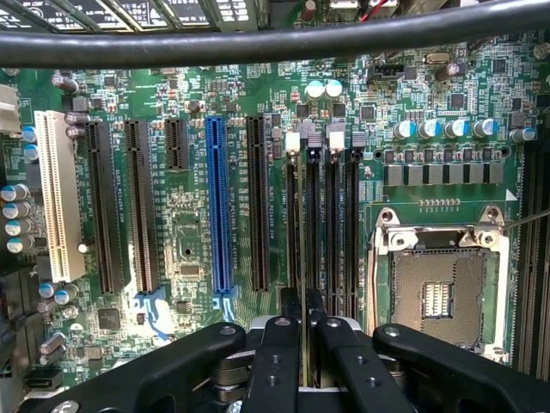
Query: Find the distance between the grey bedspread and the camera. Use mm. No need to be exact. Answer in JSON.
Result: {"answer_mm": null}
